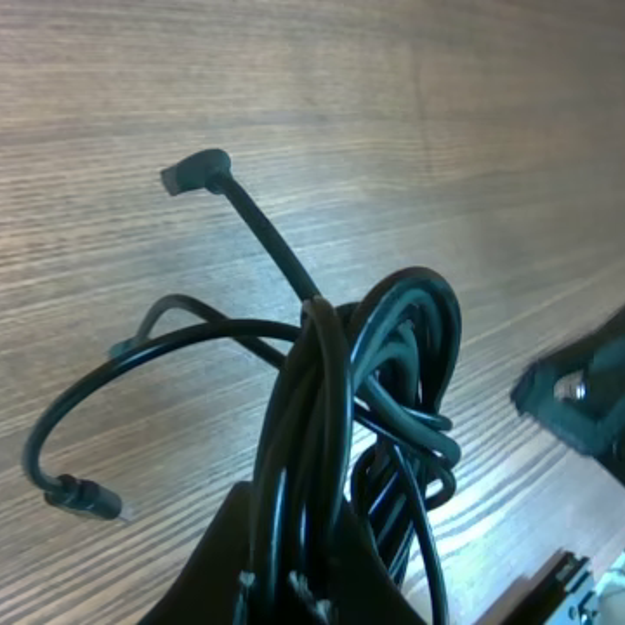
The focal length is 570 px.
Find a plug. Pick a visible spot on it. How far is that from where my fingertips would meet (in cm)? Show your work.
Where the fingertips would meet: at (283, 513), depth ≈ 9.5 cm
Plug: at (82, 497), depth ≈ 25.1 cm
Ahead = object depth - fingertip depth = 25.1 - 9.5 = 15.6 cm
Right of the fingertips ≈ -9.2 cm
Down from the fingertips ≈ 4.8 cm
Straight-line distance = √(ahead² + right² + down²) = √(15.6² + (-9.2)² + 4.8²) = 18.7 cm
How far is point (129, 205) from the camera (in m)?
0.27
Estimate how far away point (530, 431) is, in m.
0.47
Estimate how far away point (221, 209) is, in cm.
29.9
